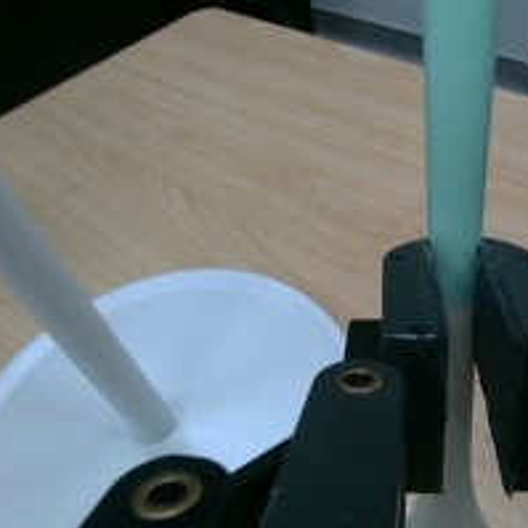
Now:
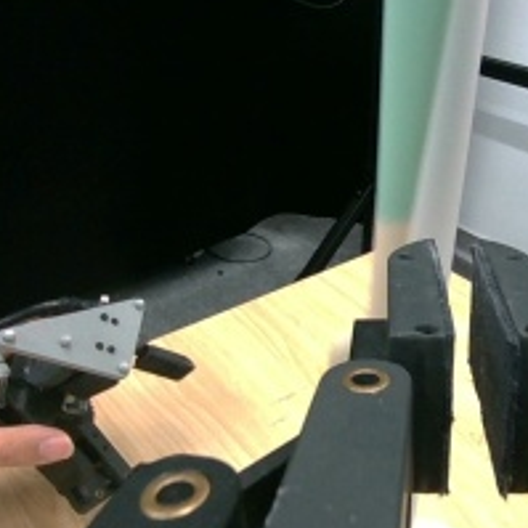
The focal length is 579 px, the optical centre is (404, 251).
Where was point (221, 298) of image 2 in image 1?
hidden
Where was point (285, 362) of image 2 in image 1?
[69, 157]
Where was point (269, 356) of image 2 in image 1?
[49, 156]
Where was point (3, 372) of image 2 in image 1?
out of view
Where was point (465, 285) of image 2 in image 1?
[285, 34]
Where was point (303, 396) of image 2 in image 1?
[90, 186]
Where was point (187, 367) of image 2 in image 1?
out of view
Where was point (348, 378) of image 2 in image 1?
on the gripper
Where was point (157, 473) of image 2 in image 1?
on the gripper
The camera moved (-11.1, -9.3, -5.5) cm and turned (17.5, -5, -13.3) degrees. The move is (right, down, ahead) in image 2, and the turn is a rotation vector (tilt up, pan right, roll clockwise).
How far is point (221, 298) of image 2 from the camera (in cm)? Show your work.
In image 1: hidden, so can't triangulate
Depth by eye ≈ 171.8 cm
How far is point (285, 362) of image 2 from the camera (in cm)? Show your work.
In image 1: (69, 157)
Lens distortion: small
Without the rotation = (69, 157) rotated by (-17.5, 5, 13.3) degrees = (148, 269)
Disparity in x = 148 - 285 = -137 px
Pixels from centre = 148 - 404 = -256 px
Depth = (focal length · move right - pixels from centre · move ahead) / disparity = (579 · (-11.1) - (-256) · (-5.5)) / (-137) = (-6426.9 - 1408) / (-137) = -7834.9 / (-137) = 57.2 cm
